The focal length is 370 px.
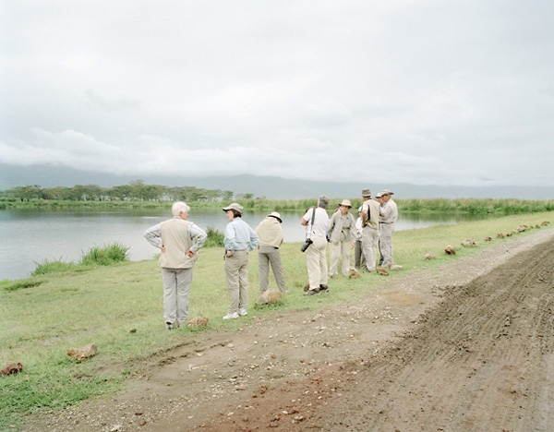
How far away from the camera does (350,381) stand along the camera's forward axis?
13.3 ft

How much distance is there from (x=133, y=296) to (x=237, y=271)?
16.9 ft

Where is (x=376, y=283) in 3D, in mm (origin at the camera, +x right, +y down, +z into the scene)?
(2346, 1604, 8836)

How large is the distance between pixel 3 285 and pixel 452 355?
15.2 meters

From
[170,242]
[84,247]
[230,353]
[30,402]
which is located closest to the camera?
[30,402]

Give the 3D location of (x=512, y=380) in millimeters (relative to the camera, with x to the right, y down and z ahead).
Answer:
(2440, 1705, 3867)

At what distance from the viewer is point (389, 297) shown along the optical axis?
7.45 metres

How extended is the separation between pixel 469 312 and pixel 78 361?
610 centimetres

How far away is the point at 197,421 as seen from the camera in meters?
3.54

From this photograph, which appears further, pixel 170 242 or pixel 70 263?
pixel 70 263

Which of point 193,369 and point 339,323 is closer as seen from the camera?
point 193,369

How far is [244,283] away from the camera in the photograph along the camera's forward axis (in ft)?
22.8

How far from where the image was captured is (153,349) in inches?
215

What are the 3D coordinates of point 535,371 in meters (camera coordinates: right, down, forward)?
(2.80, 1.68, 4.04)

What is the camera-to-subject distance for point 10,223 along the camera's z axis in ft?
124

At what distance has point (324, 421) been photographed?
3346 millimetres

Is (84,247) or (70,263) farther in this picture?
(84,247)

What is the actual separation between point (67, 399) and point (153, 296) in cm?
641

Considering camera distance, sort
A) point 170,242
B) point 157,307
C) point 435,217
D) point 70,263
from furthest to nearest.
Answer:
point 435,217
point 70,263
point 157,307
point 170,242

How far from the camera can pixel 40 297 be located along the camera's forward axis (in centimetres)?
1148

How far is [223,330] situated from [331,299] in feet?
8.24

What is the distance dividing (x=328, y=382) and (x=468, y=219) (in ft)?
140

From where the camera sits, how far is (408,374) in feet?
13.6
